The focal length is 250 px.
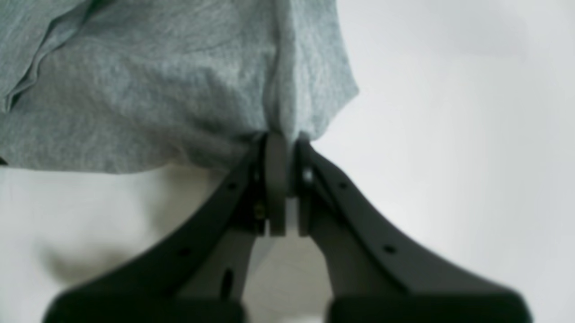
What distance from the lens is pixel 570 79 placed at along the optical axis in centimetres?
15.4

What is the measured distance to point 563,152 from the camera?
14.8cm

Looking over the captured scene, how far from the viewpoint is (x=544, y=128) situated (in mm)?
150

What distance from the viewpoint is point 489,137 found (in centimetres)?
14.9

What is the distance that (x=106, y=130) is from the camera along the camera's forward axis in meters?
0.119

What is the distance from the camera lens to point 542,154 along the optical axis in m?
0.148

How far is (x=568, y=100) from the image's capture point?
0.152 metres

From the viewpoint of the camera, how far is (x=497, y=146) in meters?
0.148

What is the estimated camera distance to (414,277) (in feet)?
0.164
